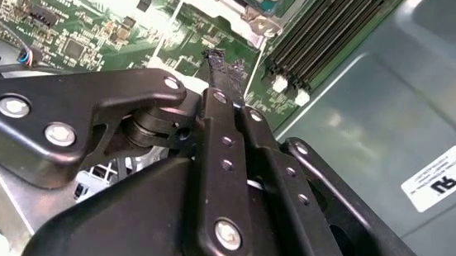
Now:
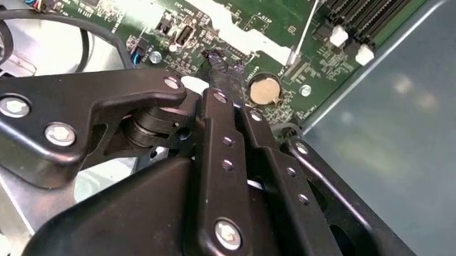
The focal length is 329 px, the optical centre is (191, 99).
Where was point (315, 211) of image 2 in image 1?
on the gripper
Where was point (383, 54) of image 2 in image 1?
[320, 94]
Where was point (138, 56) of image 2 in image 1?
hidden
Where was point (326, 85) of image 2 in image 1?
[276, 117]
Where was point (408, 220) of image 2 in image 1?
hidden
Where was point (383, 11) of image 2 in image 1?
[318, 61]
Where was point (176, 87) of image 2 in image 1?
on the gripper
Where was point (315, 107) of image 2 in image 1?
hidden
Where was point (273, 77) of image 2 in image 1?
hidden
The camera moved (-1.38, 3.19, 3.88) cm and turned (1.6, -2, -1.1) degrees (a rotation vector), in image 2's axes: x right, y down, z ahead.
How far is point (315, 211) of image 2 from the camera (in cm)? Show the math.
In image 1: it moves with the camera, so can't triangulate
Estimated depth ≈ 8.2 cm
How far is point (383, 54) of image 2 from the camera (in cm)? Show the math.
In image 1: (320, 94)
Lens distortion: small
With the camera's turn undone = (320, 94) rotated by (-1.6, 2, 1.1) degrees = (333, 106)
Parallax in y = 106 − 54 = 52 px
Pixels from centre = 106 − 99 = 7 px
Depth = (focal length × move down − pixels from centre × move ahead) ÷ parallax = (329 × 3.19 − 7 × 3.88) ÷ 52 = (1049.51 − 27.16) ÷ 52 = 1022.35 ÷ 52 = 19.7 cm
